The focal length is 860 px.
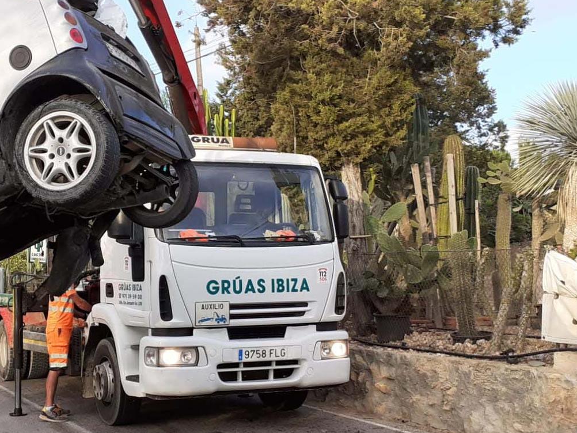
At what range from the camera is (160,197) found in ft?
18.0

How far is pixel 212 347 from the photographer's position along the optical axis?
25.4 ft

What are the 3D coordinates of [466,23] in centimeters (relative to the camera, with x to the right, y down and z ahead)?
(302, -332, 1552)

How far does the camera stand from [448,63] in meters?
16.3

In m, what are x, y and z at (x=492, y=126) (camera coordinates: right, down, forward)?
(6.06, -2.68, 27.21)

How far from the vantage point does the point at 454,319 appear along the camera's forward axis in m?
11.7

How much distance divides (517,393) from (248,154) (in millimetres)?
3290

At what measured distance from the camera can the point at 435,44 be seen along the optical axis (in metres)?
16.0

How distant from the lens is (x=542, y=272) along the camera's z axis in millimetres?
8041

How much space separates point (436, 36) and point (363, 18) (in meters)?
1.79

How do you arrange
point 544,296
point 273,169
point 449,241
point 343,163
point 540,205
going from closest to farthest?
point 544,296 < point 273,169 < point 449,241 < point 343,163 < point 540,205

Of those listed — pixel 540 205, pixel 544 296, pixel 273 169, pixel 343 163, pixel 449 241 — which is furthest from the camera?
pixel 540 205

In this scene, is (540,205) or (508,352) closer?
(508,352)

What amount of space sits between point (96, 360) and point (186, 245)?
191cm

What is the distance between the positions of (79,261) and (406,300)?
6618 mm

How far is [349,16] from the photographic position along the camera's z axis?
14.6 meters

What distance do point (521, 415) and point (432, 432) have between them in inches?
44.8

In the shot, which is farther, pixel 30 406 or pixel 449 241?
pixel 449 241

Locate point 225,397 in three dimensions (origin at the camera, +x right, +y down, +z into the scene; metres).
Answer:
(-0.78, 2.23, 10.60)

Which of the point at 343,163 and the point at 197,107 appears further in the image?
the point at 343,163

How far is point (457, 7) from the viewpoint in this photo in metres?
15.5

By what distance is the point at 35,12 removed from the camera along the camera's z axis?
15.0 feet

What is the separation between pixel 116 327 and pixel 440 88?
11.4 m
